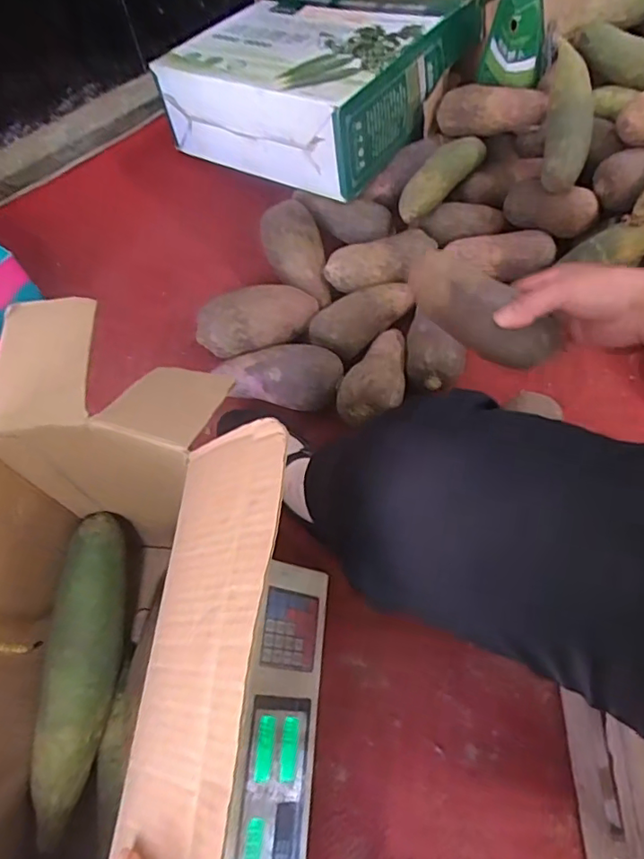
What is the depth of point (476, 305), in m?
0.464
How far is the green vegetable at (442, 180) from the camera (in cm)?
79.2
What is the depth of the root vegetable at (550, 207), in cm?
77.8
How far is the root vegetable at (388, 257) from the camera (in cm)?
77.0
